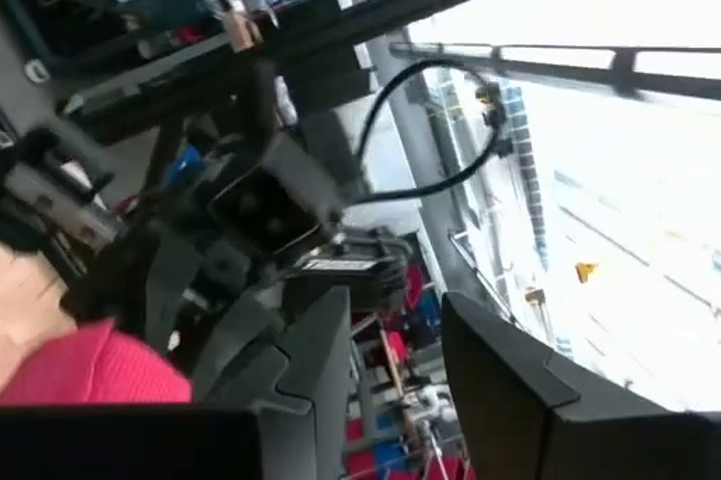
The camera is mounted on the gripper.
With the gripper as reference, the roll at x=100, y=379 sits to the left.
